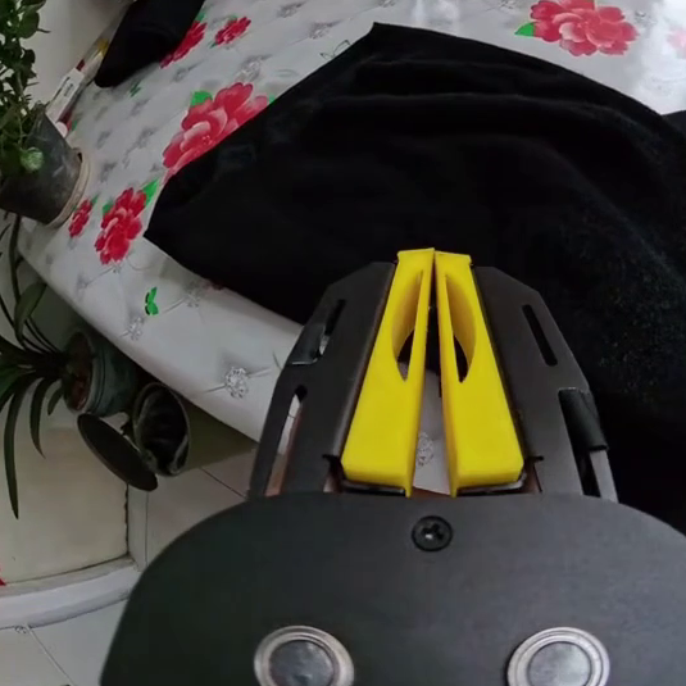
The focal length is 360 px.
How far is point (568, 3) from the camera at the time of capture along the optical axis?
231 mm

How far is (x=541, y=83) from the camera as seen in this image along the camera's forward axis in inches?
8.84

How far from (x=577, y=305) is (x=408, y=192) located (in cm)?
16.2

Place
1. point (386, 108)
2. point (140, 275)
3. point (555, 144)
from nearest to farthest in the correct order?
point (555, 144) → point (386, 108) → point (140, 275)

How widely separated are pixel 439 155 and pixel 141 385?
3.393 ft

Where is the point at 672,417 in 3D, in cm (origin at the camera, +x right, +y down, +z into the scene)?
(16.2, 5.1, 13.3)

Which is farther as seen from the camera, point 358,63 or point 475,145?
point 358,63

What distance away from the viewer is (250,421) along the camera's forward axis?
0.32 meters

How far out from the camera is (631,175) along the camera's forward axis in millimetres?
186

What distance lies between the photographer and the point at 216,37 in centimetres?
45.3

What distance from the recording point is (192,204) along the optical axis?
343mm

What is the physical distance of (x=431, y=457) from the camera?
25.6cm

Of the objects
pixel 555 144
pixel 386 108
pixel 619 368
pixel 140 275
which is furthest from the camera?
pixel 140 275

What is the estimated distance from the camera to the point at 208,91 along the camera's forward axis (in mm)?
425

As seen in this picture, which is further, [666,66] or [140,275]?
[140,275]

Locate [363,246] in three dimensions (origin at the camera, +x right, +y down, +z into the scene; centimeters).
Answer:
(1.5, -7.4, 27.4)

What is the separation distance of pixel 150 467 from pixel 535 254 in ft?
3.59

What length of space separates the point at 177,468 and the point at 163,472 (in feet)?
0.22

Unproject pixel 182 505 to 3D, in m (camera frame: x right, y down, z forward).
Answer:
(-0.645, 0.650, 1.324)

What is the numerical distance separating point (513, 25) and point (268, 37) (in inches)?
13.75

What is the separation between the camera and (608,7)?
209 millimetres

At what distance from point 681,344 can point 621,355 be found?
3.8cm

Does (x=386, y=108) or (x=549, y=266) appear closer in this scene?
(x=549, y=266)
